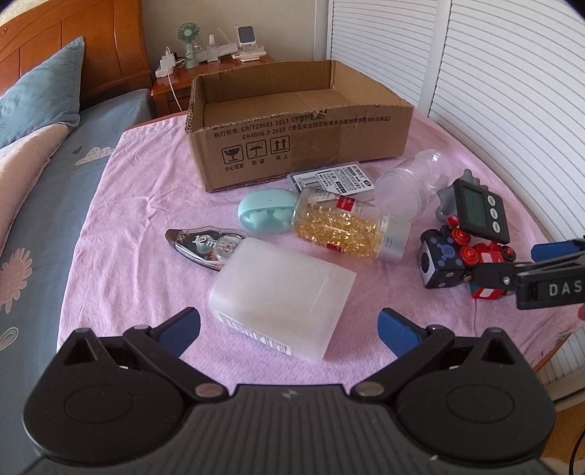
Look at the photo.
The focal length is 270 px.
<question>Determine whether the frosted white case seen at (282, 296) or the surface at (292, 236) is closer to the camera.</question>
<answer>frosted white case seen at (282, 296)</answer>
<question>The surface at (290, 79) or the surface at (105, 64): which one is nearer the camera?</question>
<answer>surface at (290, 79)</answer>
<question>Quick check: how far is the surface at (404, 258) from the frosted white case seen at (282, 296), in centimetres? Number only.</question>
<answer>12.6</answer>
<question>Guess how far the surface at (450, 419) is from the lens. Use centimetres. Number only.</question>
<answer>4.3</answer>
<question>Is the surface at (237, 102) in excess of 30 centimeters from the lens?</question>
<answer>yes</answer>
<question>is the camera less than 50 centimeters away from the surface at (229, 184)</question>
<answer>yes</answer>
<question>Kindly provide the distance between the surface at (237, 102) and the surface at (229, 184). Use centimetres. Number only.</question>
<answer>22.5</answer>
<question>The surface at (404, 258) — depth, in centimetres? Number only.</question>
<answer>22.6</answer>
